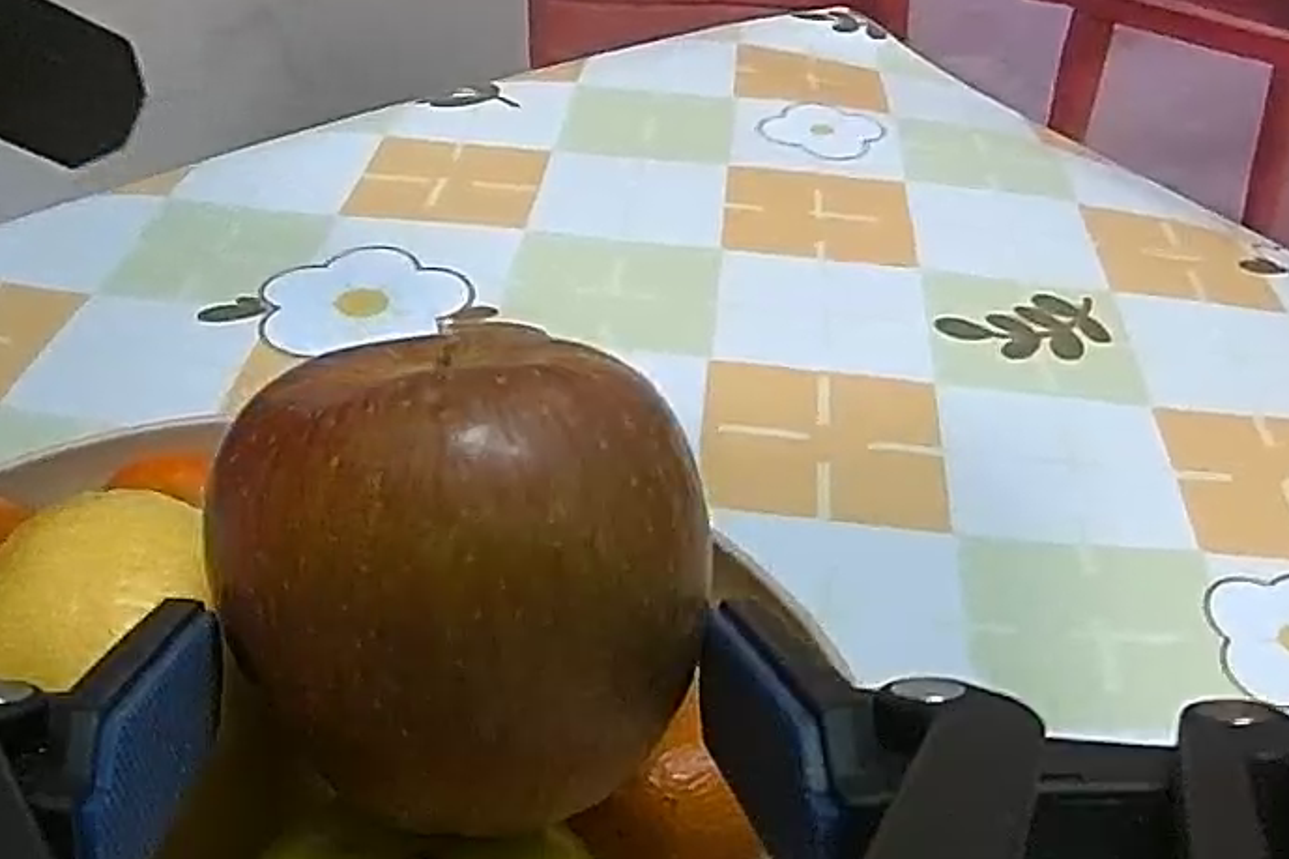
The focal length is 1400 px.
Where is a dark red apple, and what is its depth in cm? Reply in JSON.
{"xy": [455, 532], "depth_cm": 12.2}
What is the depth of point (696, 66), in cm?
49.0
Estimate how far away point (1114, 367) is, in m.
0.317
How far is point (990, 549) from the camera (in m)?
0.265
